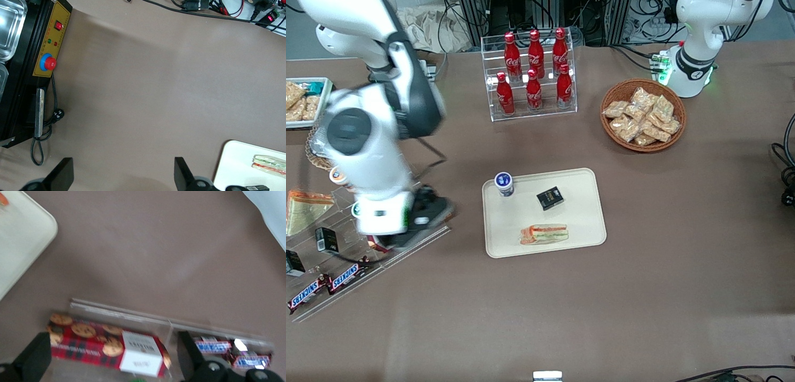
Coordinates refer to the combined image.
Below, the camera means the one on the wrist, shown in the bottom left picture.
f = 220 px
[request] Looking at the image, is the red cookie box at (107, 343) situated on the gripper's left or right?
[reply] Left
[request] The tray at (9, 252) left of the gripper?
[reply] Yes
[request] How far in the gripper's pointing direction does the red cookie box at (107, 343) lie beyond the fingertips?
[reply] Around 8.9 inches
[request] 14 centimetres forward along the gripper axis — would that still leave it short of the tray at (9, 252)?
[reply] Yes
